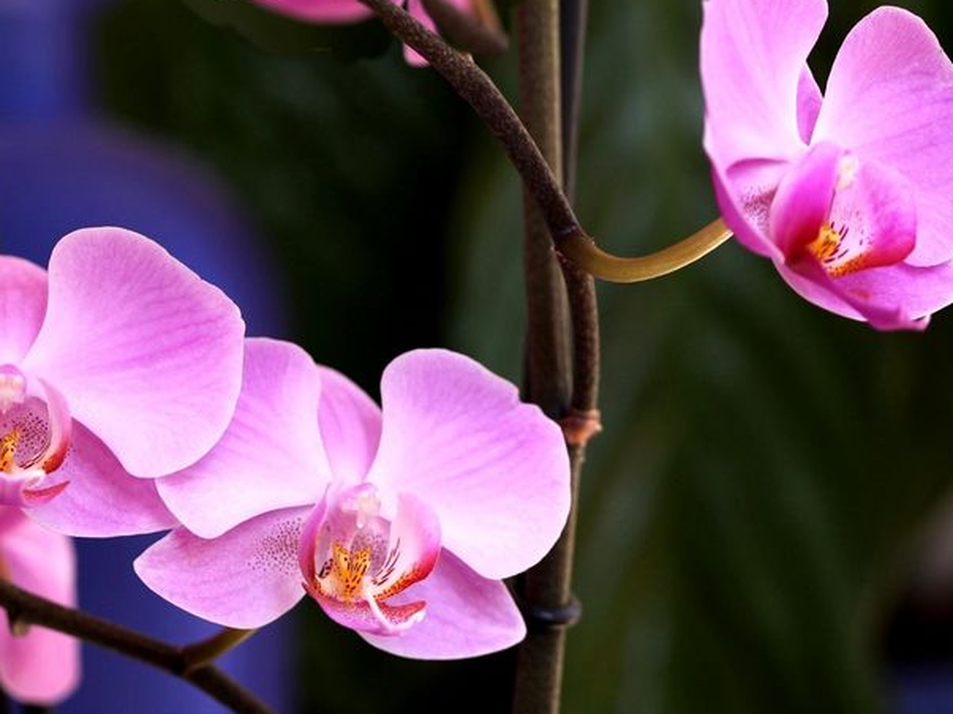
Relative to the camera, the green stem segment at (648, 263) sits at a depth of 412 mm.
From the lens, the thin twig at (523, 147) is about 416 mm away.
The surface at (418, 417) is at a depth of 429 mm.
The surface at (41, 481) sits 412 mm from the camera.
From the viewpoint of this photo, the surface at (171, 509) is 421 mm away.
